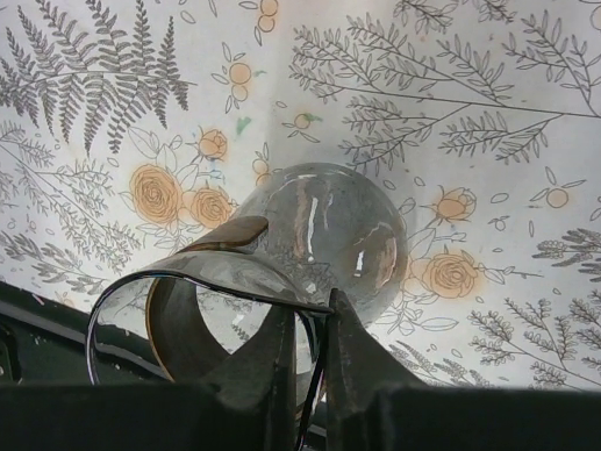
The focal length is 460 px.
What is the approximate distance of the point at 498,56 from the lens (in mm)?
203

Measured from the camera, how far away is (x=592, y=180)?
20.4 cm

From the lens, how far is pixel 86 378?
1.263ft

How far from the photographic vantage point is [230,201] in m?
0.28

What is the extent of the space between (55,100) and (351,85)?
198mm

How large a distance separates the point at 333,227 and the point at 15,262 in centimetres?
27.4

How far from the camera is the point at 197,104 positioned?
0.869ft

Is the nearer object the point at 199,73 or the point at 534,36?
the point at 534,36

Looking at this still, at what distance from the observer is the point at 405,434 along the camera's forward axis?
0.03 m

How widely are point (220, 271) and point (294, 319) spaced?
0.120 feet

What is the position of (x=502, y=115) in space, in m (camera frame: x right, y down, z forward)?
(0.094, -0.051, 0.210)

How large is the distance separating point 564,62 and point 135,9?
0.729 ft

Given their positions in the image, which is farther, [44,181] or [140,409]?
[44,181]

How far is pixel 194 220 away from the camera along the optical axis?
29.1 cm

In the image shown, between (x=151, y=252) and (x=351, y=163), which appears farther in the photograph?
(x=151, y=252)

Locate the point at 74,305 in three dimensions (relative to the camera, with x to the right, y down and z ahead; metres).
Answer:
(-0.177, 0.063, 0.359)

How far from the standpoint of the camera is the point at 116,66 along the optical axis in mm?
277

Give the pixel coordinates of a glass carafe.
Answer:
[322, 236]
